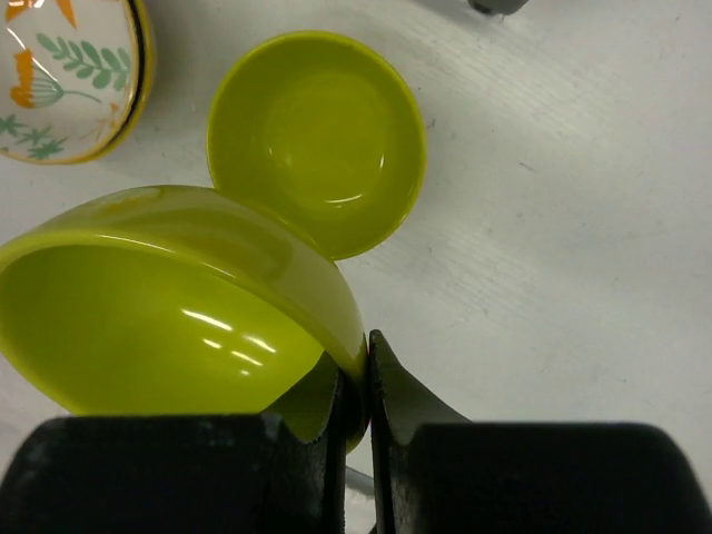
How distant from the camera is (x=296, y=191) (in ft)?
0.854

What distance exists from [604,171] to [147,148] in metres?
0.283

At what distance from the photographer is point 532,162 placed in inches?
10.20

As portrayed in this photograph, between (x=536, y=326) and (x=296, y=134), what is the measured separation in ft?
0.662

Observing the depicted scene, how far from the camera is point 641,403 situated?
1.039ft

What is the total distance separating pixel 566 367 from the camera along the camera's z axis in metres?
0.310

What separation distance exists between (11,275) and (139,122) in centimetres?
19.4

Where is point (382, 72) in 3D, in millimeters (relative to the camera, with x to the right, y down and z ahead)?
(8, -94, 205)

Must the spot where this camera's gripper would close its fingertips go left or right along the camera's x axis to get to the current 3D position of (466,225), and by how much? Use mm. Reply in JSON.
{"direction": "right", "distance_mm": 66}

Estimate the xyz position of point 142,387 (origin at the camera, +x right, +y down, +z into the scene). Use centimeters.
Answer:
(-8.2, 4.2, 16.0)

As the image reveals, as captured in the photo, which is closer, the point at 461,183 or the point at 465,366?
the point at 461,183

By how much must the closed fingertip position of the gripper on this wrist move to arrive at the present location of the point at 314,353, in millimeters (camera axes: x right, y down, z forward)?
(-18, 12, 16)

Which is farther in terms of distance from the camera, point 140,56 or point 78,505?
point 140,56

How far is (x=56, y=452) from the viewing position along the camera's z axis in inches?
1.26

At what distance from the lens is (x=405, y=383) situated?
3.75 inches

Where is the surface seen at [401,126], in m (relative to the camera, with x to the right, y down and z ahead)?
(0.019, -0.078, 0.230)

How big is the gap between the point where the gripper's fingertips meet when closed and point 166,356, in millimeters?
76

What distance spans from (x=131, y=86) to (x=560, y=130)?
22.7 cm

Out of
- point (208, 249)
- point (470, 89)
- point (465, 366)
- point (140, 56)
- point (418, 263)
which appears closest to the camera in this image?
point (208, 249)

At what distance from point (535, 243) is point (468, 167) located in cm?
6.6

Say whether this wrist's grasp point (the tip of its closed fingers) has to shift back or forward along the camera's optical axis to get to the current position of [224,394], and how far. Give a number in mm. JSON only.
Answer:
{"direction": "forward", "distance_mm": 21}

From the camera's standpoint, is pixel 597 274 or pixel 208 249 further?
pixel 597 274

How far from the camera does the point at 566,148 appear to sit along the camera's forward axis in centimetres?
25.4

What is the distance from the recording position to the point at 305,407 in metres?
0.081

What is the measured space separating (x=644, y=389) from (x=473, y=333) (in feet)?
0.435

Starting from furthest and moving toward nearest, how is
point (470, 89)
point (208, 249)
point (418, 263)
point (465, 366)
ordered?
1. point (465, 366)
2. point (418, 263)
3. point (470, 89)
4. point (208, 249)

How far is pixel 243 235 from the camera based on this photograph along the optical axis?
104 mm
